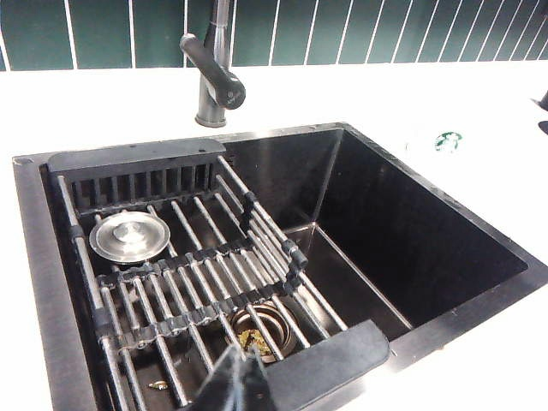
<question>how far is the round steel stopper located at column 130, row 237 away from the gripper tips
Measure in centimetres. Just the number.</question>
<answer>38.4</answer>
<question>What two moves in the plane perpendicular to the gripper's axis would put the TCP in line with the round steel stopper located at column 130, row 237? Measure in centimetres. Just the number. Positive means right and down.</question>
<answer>(-16.5, 16.6)</answer>
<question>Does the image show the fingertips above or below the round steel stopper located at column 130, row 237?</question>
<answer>below</answer>
